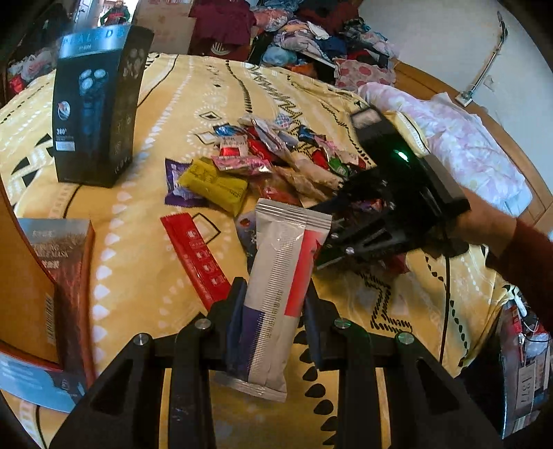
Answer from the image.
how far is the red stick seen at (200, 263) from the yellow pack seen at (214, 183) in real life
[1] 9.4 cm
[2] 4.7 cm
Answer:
1
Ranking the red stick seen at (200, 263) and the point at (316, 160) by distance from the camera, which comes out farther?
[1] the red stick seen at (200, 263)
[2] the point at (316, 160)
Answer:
2
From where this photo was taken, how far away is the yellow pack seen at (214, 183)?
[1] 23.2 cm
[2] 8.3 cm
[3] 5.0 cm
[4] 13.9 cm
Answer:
1
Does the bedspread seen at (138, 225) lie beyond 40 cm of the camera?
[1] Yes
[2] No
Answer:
2
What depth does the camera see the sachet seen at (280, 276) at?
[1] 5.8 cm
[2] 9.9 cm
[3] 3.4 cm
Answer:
2
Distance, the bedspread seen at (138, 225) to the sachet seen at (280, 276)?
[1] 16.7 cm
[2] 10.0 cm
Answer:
1
